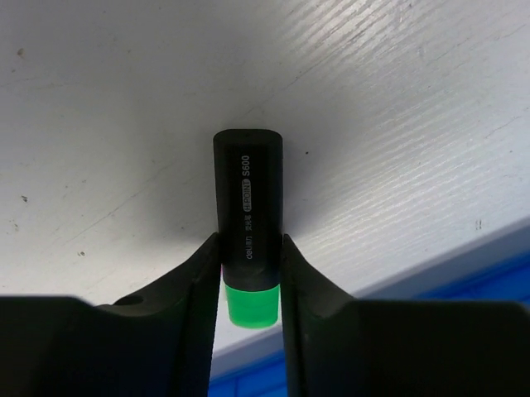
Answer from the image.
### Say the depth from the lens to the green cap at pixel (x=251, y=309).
Estimated at 149 mm.

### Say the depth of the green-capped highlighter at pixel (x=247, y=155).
Estimated at 109 mm.

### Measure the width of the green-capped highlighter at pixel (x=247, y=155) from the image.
25 mm or so.

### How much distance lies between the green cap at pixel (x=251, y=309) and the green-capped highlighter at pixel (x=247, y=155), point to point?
Looks like 77 mm.

